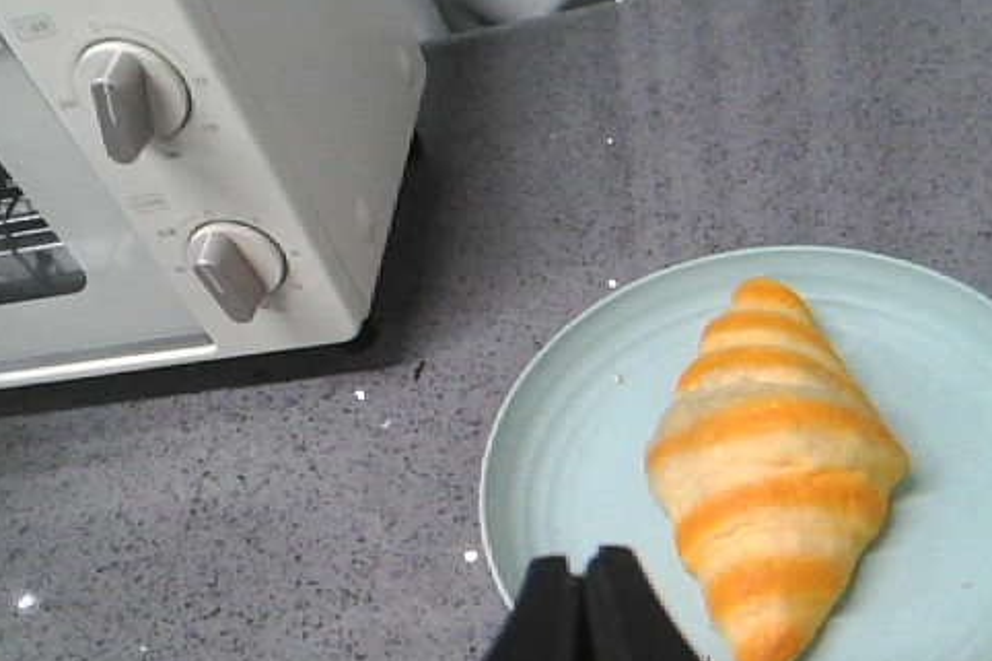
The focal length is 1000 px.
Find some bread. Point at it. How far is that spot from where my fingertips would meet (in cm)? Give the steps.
Where the fingertips would meet: at (596, 627), depth ≈ 11.7 cm
Bread: at (776, 466), depth ≈ 31.0 cm
Forward = object depth − fingertip depth = 31.0 − 11.7 = 19.3 cm
Right of the fingertips ≈ 5.7 cm
Down from the fingertips ≈ 0.3 cm
Straight-line distance = √(forward² + right² + down²) = √(19.3² + 5.7² + 0.3²) = 20.1 cm
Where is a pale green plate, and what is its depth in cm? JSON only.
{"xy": [978, 559], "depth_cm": 31.8}
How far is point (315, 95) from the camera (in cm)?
39.7
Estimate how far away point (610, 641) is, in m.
0.091
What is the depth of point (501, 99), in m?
0.578
